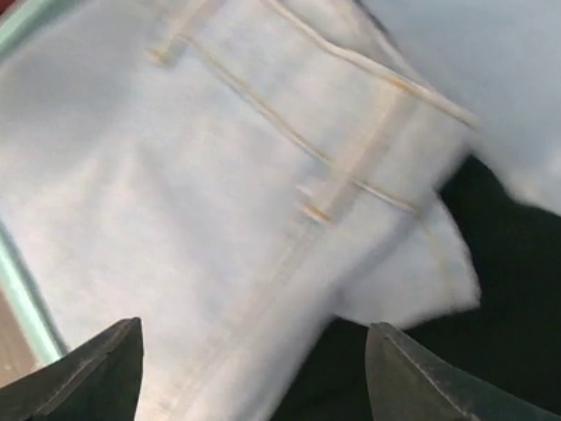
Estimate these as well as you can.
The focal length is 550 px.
- how far away is pixel <115, 0> from the camera in this shot
Options: 0.641 meters | 0.302 meters
- 0.302 meters
- How far away does pixel <75, 145> sit from the point where this was shot?
Options: 0.317 meters | 0.515 meters | 0.836 meters | 1.358 meters
- 0.317 meters
- how far away is pixel <499, 66> from the camera in this shot
Options: 0.220 meters | 0.376 meters | 0.129 meters | 0.076 meters
- 0.376 meters
- How much farther away does pixel <32, 6> sit than pixel <157, 336>?
Options: 0.043 meters | 0.198 meters | 0.093 meters | 0.423 meters
- 0.093 meters
- Could you estimate how far pixel <286, 275> is from the camera?
Options: 1.047 meters | 2.167 meters | 0.244 meters | 0.506 meters
- 0.244 meters
